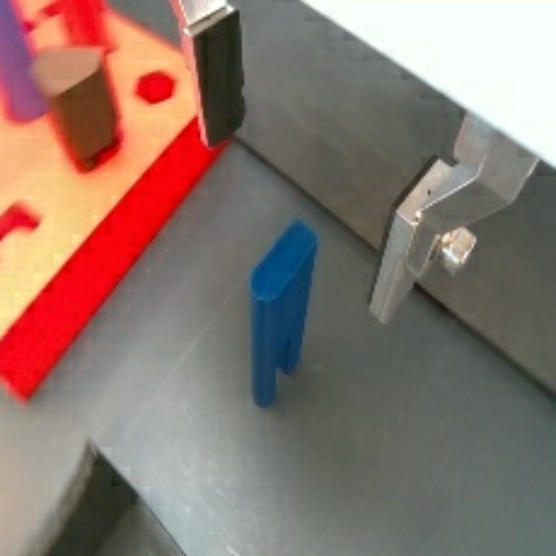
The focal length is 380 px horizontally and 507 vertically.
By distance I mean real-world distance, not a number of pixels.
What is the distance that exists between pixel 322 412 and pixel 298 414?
0.63 inches

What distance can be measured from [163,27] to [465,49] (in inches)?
14.83

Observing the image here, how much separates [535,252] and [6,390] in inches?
14.02

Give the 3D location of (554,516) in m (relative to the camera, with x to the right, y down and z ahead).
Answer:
(0.168, 0.108, 0.228)

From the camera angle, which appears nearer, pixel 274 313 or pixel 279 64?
pixel 274 313

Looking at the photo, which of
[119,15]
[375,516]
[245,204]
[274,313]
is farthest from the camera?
[119,15]

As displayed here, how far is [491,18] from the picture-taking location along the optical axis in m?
0.06

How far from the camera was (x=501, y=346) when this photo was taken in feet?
0.87

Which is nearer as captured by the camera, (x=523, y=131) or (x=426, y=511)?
(x=523, y=131)

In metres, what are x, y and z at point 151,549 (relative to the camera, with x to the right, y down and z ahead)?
(-0.069, 0.111, 0.204)

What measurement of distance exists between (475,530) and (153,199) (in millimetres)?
270

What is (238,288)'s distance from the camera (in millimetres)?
285

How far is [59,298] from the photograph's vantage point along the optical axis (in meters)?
0.23

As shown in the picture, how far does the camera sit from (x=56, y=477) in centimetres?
22.3

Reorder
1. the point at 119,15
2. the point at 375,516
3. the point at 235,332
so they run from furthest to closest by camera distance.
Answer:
1. the point at 119,15
2. the point at 235,332
3. the point at 375,516

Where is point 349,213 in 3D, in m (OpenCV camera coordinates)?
(0.058, -0.039, 0.305)

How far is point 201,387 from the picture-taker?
0.825ft

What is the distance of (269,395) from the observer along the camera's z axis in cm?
23.6

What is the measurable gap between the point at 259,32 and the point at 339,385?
0.772 ft

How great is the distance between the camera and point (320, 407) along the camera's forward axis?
25.0 centimetres

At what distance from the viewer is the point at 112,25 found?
341mm

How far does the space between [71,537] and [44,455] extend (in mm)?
76
